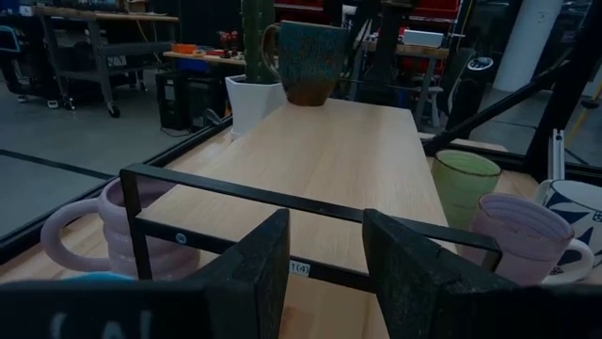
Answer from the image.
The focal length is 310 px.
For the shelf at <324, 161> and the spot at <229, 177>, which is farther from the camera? shelf at <324, 161>
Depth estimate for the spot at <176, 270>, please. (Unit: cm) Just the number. 23.9
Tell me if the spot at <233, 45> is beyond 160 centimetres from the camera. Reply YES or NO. YES
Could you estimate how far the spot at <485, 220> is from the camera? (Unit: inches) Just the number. 12.6
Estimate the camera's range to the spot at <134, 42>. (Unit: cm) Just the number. 366.2
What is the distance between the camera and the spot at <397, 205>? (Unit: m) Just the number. 0.239
